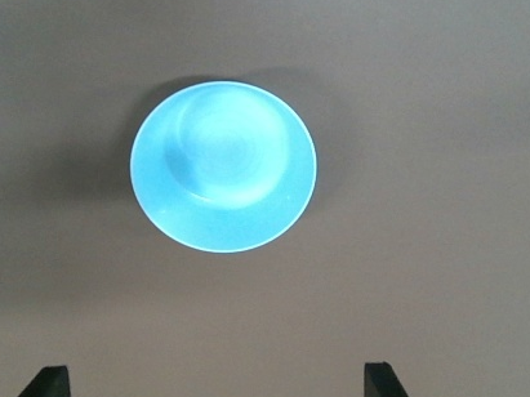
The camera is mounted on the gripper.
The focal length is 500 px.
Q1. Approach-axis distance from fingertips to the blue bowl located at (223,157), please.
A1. About 21.0 centimeters

